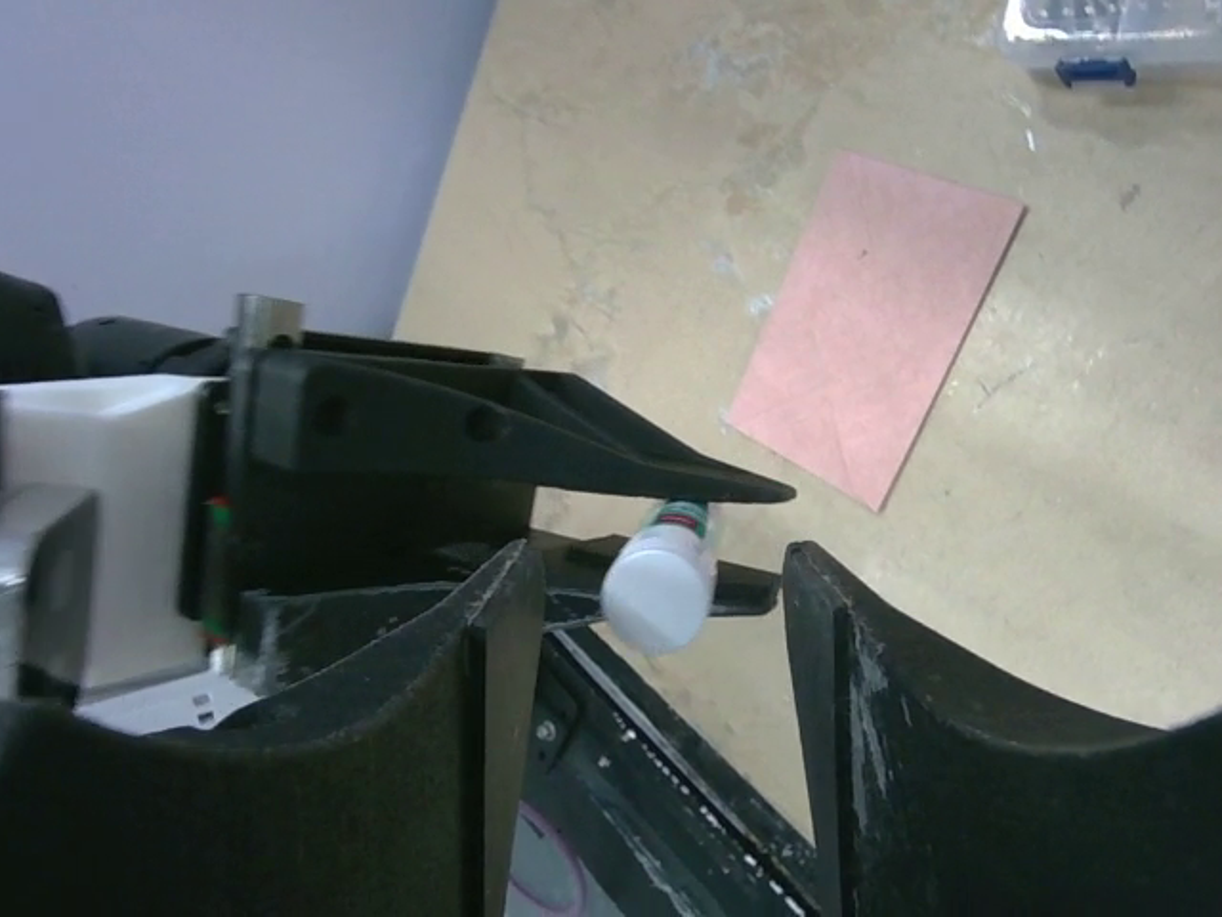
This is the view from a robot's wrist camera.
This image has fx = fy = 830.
The true length of the envelope, not its pixel size, is 6.4 in.
The distance from the camera to the glue stick is 6.1 in.
Seen from the camera, the envelope lies at a depth of 16.5 in.
